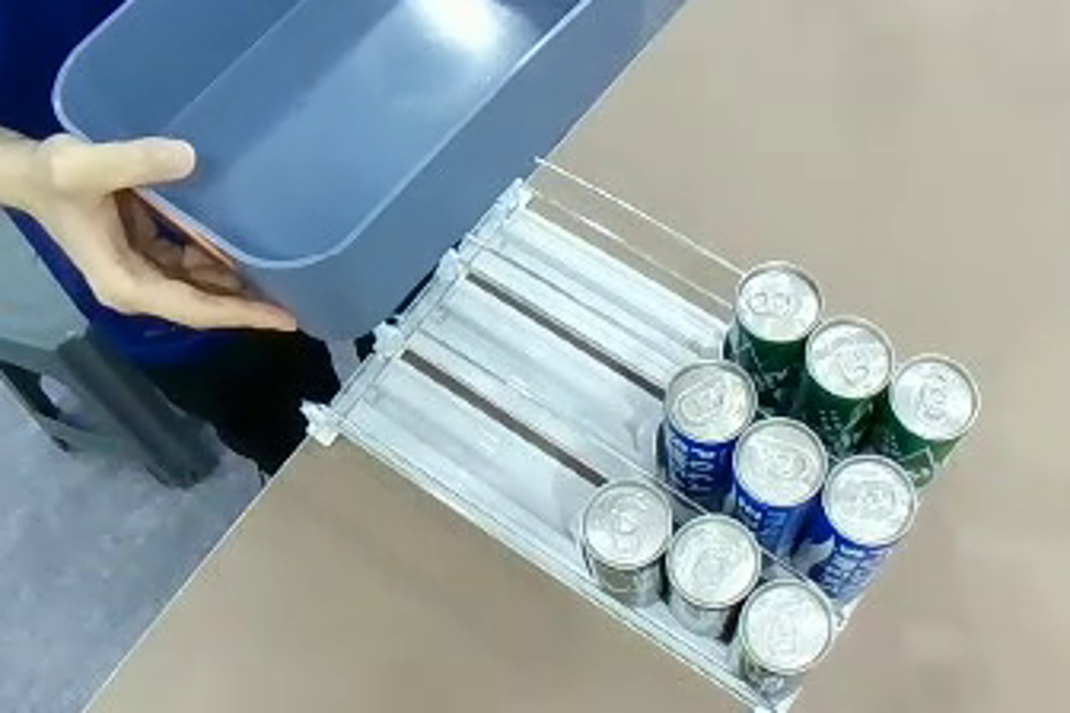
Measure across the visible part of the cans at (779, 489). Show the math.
True span ≈ 4.9 cm
Edge pixels: (730, 492), (819, 488)
Span in the image = √((819 - 730)² + (492 - 488)²) = 89 px
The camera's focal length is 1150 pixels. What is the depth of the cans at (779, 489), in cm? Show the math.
Distance from the camera = focal length · true span / span in the image = 1150 · 4.9 / 89 = 63.3 cm
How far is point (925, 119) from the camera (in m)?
0.829
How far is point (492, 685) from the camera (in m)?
0.735
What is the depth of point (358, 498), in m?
0.788
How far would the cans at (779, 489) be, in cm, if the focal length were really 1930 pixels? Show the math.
Distance from the camera = focal length · true span / span in the image = 1930 · 4.9 / 89 = 106.3 cm
